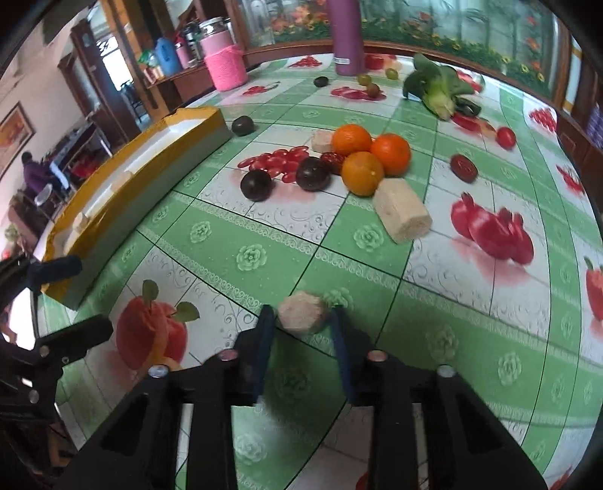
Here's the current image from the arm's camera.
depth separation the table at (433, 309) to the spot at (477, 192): 3.9cm
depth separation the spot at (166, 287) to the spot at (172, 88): 131.7cm
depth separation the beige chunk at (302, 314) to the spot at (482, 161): 6.4cm
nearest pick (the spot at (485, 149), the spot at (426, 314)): The spot at (426, 314)
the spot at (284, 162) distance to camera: 20.8cm
